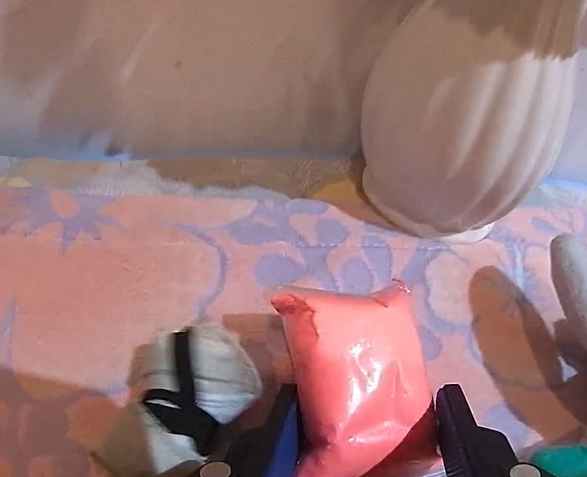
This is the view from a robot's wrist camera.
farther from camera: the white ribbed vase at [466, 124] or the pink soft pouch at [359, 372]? white ribbed vase
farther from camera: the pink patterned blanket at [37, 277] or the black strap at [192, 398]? pink patterned blanket
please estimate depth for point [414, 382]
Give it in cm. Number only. 10.6
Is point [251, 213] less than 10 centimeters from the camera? no
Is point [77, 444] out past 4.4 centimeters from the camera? yes
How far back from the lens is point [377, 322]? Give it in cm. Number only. 11.2
